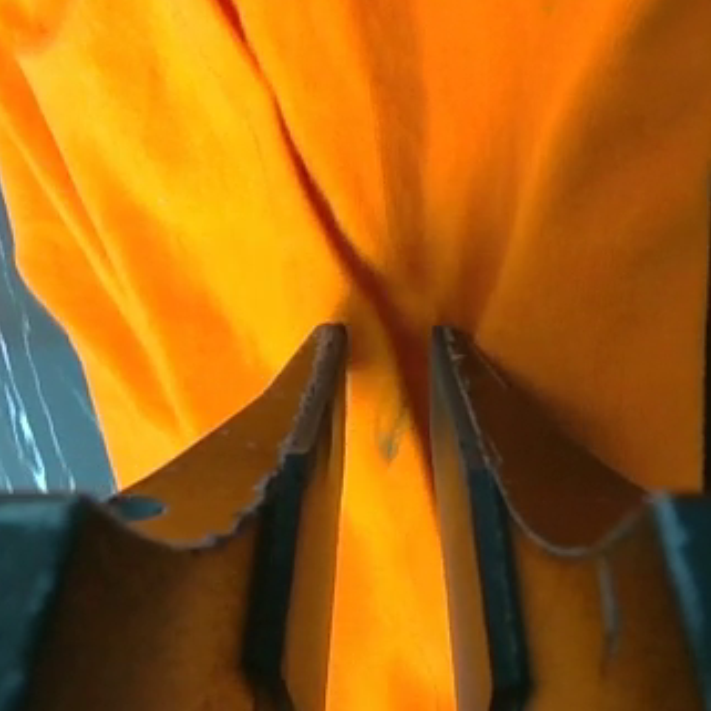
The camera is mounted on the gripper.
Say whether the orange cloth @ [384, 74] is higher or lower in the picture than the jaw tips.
higher
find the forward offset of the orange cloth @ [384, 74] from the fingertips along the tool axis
1.9 centimetres
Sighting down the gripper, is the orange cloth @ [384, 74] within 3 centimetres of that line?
no
